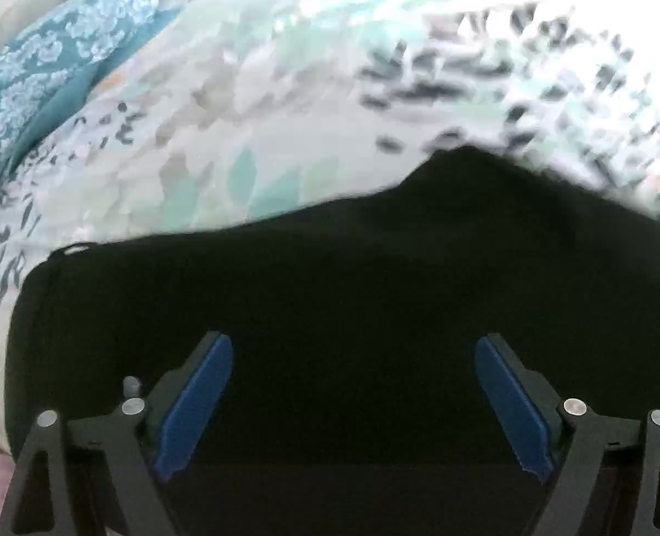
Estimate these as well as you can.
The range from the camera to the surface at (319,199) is 0.224 m.
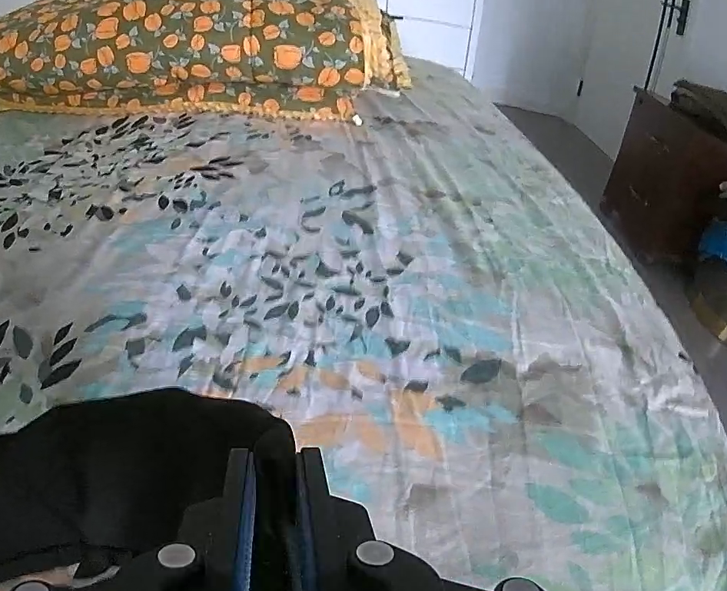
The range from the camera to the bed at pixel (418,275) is 0.538 m.
